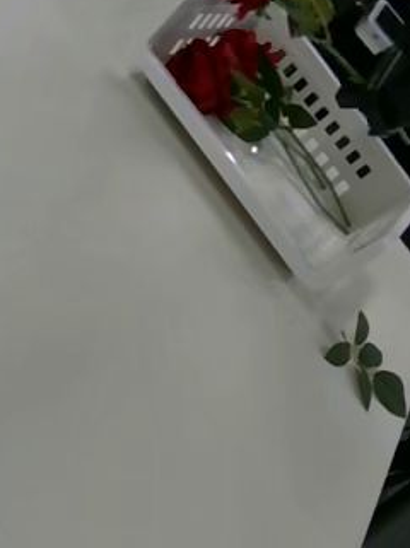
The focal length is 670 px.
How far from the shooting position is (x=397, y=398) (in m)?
0.81

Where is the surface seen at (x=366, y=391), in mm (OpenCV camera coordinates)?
(191, 140, 786)

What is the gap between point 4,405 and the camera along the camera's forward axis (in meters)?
0.44

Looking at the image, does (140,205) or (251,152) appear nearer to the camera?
(140,205)

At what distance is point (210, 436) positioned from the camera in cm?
56.5

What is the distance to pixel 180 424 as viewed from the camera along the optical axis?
54.8cm

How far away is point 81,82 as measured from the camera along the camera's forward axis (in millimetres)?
714

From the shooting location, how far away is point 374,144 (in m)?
0.94

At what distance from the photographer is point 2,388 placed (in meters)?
0.45

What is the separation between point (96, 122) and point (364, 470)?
0.46 meters

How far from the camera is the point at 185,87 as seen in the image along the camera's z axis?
782mm

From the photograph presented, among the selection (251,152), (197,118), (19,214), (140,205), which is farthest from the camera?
(251,152)

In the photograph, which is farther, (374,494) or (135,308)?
(374,494)

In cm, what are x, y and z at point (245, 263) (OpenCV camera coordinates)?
(4.4, -1.0, 75.0)

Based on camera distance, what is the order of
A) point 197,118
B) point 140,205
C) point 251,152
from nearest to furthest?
1. point 140,205
2. point 197,118
3. point 251,152

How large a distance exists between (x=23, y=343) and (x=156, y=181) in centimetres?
28.8

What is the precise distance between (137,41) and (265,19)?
0.840 ft

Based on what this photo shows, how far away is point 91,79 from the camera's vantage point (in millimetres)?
734

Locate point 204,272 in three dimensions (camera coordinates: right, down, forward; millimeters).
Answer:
(-1, -1, 689)

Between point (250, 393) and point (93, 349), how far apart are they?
17.8 centimetres

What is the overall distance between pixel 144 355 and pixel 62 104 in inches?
10.81

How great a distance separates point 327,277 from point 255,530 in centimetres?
32.5

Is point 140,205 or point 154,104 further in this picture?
point 154,104
